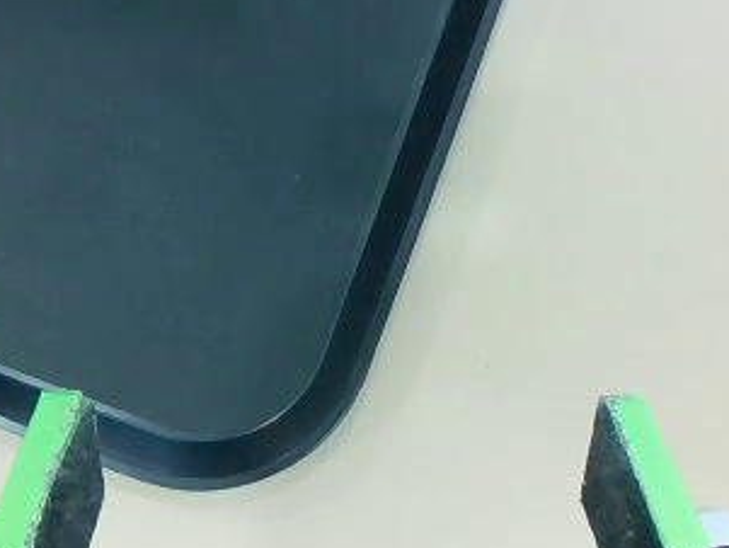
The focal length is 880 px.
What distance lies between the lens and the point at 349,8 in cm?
29.8

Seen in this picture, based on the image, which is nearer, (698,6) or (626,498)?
(626,498)

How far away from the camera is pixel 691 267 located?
0.33 m

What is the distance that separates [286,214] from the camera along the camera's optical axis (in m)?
0.30

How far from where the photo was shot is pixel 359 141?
303 mm

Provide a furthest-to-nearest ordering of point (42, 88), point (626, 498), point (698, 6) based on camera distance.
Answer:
point (698, 6), point (42, 88), point (626, 498)

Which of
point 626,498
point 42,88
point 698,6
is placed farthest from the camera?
point 698,6

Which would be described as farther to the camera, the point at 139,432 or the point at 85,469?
the point at 139,432

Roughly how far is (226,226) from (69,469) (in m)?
0.18

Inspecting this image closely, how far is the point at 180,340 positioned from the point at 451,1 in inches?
6.07

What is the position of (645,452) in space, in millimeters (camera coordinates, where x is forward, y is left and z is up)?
(122, -41, -26)

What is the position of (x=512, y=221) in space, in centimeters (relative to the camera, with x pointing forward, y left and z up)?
(31.9, -5.4, 1.9)

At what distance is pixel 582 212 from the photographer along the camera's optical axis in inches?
12.66

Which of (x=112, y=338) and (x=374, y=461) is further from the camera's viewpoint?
(x=374, y=461)

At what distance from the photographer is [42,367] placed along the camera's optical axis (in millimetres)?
298

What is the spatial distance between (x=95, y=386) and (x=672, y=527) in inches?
9.25

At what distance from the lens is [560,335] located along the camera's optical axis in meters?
0.33

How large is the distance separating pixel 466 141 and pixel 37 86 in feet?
0.51

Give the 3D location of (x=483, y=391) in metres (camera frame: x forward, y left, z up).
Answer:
(0.324, -0.044, -0.044)

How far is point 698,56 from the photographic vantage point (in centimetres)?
32.1

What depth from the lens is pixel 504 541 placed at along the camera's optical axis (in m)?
0.33

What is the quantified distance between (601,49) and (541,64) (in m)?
0.03

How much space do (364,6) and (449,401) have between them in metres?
0.15
